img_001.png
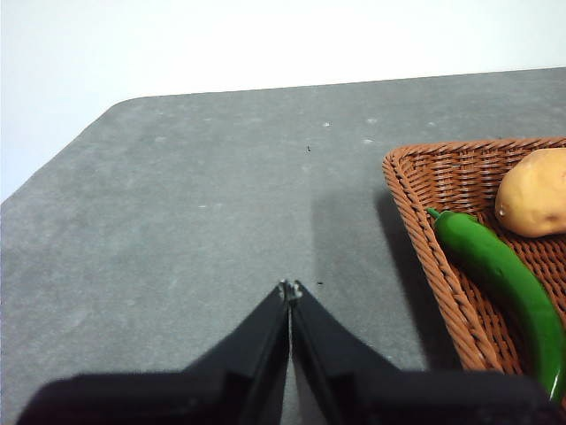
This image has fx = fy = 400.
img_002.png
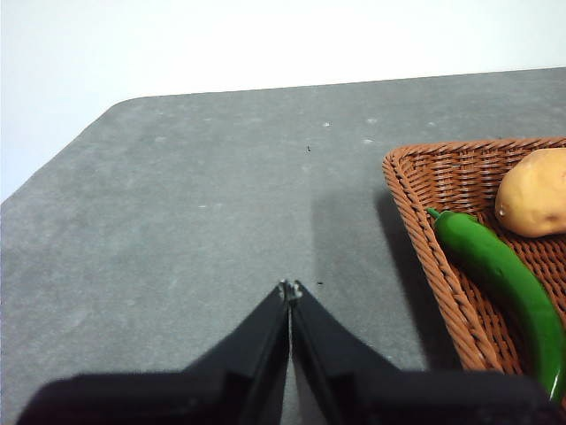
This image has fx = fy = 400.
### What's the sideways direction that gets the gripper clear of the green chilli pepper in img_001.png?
left

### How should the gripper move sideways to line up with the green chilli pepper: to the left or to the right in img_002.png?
right

